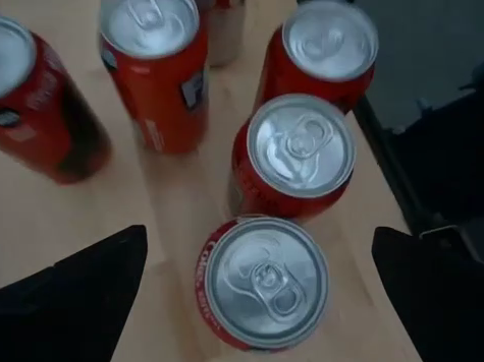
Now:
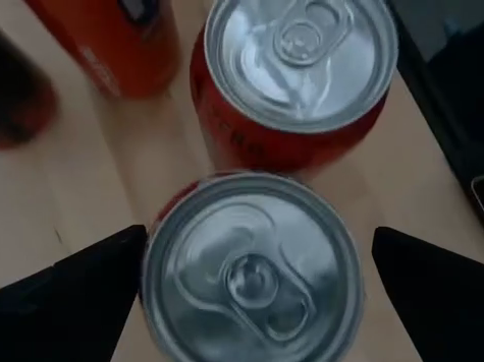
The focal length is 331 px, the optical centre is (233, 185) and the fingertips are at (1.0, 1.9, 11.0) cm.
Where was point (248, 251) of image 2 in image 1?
[266, 261]
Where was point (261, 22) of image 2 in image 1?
[279, 131]
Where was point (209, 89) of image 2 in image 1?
[246, 166]
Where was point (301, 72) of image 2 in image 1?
[301, 162]
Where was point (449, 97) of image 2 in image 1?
[406, 167]
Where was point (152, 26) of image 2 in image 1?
[197, 109]
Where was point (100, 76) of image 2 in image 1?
[152, 138]
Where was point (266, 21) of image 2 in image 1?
[282, 130]
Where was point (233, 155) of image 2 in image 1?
[255, 204]
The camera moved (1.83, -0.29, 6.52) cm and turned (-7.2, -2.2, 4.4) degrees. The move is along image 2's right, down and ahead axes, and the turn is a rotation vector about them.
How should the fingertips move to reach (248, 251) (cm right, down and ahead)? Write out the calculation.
In image 1: (266, 261)
Lens distortion: small
Corrected for the turn = (266, 261) rotated by (7.2, 2.2, -4.4) degrees = (282, 215)
Disparity in y = 215 - 251 = -36 px
Pixels from centre = 215 - 185 = 30 px
Depth = (focal length × move down - pixels from centre × move ahead) / disparity = (331 × (-0.29) - 30 × 6.52) / (-36) = (-95.99 - 195.6) / (-36) = -291.59 / (-36) = 8.1 cm
Right of the camera = (x - centre x) × depth / focal length = (248 - 233) × 8.1 / 331 = 0.4 cm
Down from the camera = (y - centre y) × depth / focal length = (251 - 185) × 8.1 / 331 = 1.6 cm
Offset = (right, down, depth) - fingertips = (0.4, 1.6, 8.1) - (1.0, 1.9, 11.0) = (-0.6, -0.3, -2.9) cm
Between the fingers? maybe
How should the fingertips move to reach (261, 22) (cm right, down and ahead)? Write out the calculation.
In image 1: (279, 131)
Lens distortion: small
Corrected for the turn = (279, 131) rotated by (7.2, 2.2, -4.4) degrees = (288, 83)
Disparity in y = 83 - 22 = 61 px
Pixels from centre = 83 - 185 = -102 px
Depth = (focal length × move down - pixels from centre × move ahead) / disparity = (331 × (-0.29) - (-102) × 6.52) / 61 = (-95.99 - (-665.04)) / 61 = 569.05 / 61 = 9.3 cm
Right of the camera = (x - centre x) × depth / focal length = (261 - 233) × 9.3 / 331 = 0.8 cm
Down from the camera = (y - centre y) × depth / focal length = (22 - 185) × 9.3 / 331 = -4.6 cm
Offset = (right, down, depth) - fingertips = (0.8, -4.6, 9.3) - (1.0, 1.9, 11.0) = (-0.2, -6.5, -1.7) cm
Between the fingers? no
